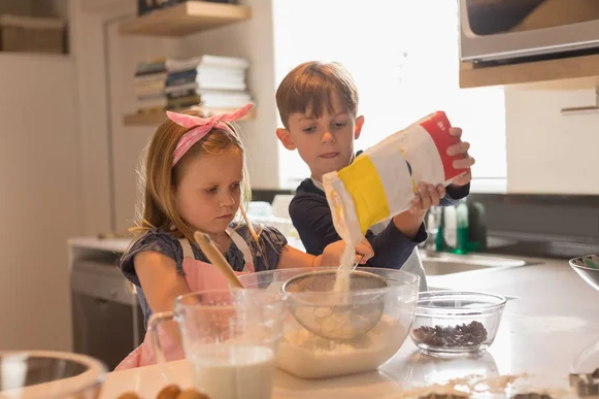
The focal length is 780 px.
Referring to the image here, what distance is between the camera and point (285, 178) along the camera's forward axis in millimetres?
3186

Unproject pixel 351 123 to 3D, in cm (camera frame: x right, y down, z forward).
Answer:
(11, -16, 163)

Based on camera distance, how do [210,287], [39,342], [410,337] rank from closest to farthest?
1. [410,337]
2. [210,287]
3. [39,342]

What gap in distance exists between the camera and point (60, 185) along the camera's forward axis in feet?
13.4

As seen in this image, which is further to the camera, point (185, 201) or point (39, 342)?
point (39, 342)

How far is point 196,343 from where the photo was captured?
0.86m

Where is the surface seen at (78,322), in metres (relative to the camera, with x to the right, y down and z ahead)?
(-0.91, 0.50, 3.23)

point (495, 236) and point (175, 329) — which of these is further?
point (495, 236)

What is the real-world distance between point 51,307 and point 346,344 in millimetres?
3263

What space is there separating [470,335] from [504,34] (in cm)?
74

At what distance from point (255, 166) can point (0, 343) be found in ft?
5.26

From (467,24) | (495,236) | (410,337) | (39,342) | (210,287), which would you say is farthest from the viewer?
(39,342)

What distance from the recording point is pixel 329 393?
97 cm

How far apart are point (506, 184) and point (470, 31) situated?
86 cm

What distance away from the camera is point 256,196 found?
327 cm

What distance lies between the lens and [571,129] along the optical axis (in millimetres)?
2207

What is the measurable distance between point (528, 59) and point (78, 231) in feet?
9.96

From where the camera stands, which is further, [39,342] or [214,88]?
[39,342]

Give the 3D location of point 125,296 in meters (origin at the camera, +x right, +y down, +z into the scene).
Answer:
(-0.63, 0.35, 2.85)

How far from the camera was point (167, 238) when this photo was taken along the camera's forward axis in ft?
4.77

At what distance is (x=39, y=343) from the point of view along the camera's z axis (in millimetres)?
3900

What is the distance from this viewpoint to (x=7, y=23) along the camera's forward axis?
4.04 metres

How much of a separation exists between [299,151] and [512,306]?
542mm
